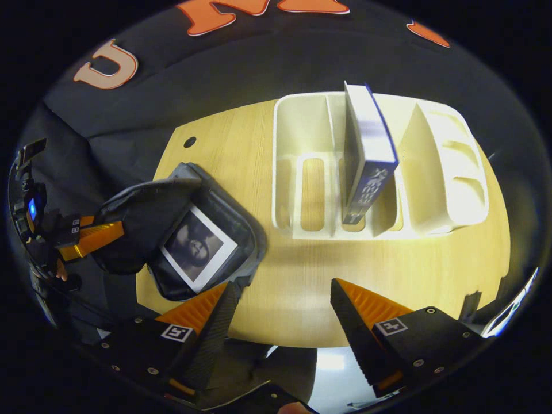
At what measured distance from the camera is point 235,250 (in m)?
0.354

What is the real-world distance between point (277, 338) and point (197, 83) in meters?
0.783

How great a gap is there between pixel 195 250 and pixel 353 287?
0.358 meters

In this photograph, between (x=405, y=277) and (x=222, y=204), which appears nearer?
(x=405, y=277)

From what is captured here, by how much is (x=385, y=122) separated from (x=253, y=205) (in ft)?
1.083

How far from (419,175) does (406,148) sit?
0.082 m

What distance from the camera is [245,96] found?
1.671ft

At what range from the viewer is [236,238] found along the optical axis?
367 mm

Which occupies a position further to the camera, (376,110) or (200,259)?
(200,259)

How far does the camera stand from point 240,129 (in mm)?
533

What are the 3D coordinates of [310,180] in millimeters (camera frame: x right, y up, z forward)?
(76, 66, 393)

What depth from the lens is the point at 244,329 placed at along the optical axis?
305mm

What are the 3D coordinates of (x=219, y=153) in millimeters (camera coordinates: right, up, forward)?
(-169, 185, 517)

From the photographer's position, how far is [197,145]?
56.8 centimetres

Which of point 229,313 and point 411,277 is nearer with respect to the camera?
point 229,313

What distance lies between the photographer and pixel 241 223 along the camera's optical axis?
375 millimetres

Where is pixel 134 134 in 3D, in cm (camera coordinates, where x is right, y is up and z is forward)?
(-59.3, 35.1, 54.9)

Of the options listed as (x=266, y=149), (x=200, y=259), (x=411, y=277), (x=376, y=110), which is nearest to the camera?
(x=376, y=110)

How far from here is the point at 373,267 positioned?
28.9 centimetres

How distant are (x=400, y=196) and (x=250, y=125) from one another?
47.4 cm

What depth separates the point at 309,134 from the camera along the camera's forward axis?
0.344 meters

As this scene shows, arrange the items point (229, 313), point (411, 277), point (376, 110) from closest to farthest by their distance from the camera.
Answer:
point (229, 313) < point (376, 110) < point (411, 277)

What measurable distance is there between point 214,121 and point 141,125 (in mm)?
334
